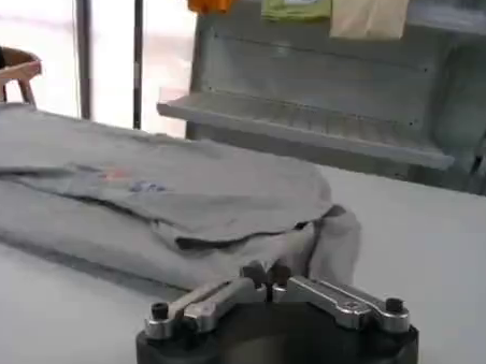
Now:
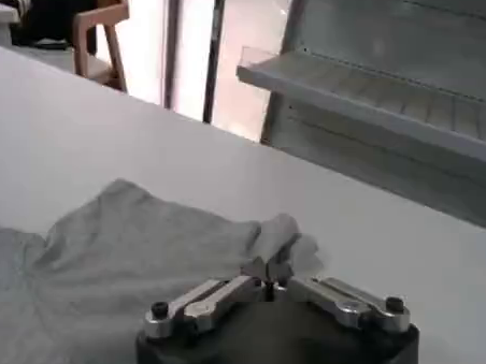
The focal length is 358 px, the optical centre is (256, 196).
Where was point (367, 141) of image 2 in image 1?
hidden
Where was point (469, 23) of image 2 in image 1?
[330, 61]
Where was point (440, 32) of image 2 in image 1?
[312, 69]
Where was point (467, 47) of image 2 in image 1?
[332, 78]
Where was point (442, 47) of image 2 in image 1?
[314, 79]
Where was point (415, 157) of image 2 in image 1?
hidden
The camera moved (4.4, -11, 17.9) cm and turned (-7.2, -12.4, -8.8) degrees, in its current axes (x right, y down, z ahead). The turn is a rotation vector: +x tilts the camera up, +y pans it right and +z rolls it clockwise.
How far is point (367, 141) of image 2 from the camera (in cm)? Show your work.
Same point in image 1: hidden, so can't triangulate
Depth by eye: about 113.5 cm
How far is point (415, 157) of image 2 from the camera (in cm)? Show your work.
Same point in image 1: hidden, so can't triangulate
Depth by eye: about 108.3 cm
